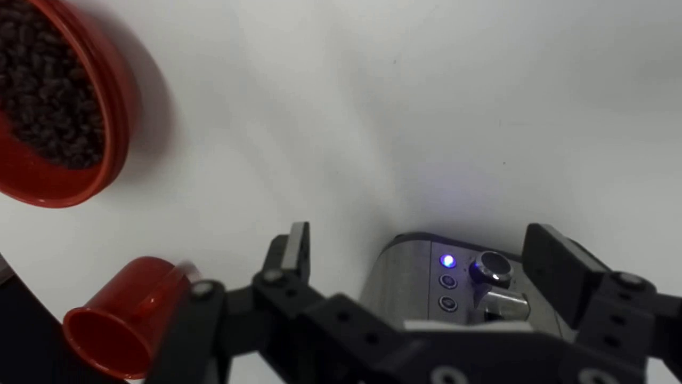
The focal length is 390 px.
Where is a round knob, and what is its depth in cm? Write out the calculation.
Pixel: (491, 270)
Edges: (471, 265), (512, 272)
Apparent size = √((512 - 471)² + (272 - 265)²) = 42 px
Physical size ≈ 2.4 cm
Distance from the camera = focal length × physical size / apparent size = 390 × 2.4 / 42 = 22.3 cm
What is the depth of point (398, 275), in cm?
25.0
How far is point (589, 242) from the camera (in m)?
0.281
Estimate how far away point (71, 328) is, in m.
0.371
